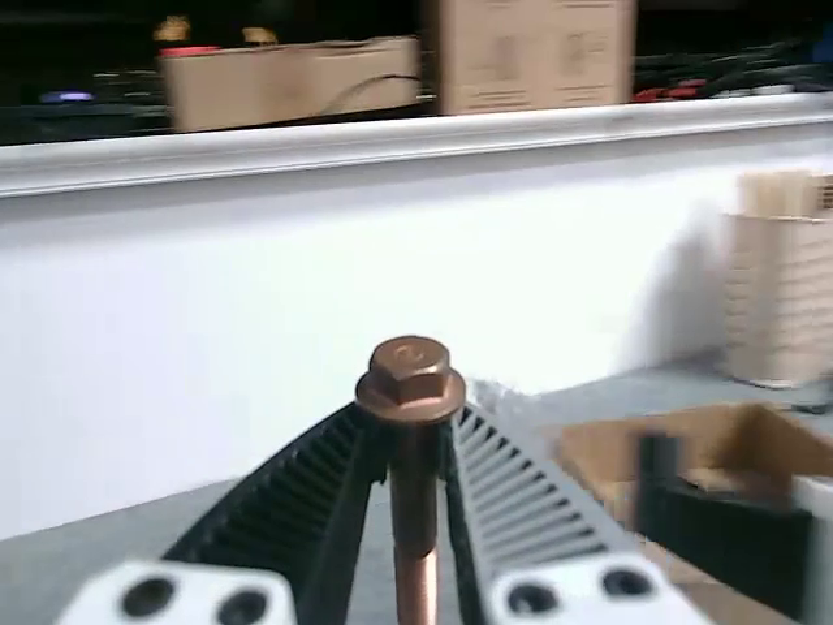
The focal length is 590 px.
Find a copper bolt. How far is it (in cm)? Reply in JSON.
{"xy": [413, 392], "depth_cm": 11.6}
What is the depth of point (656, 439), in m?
0.20
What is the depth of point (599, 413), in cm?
53.0
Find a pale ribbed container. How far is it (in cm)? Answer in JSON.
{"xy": [780, 293], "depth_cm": 52.9}
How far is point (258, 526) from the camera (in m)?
0.09
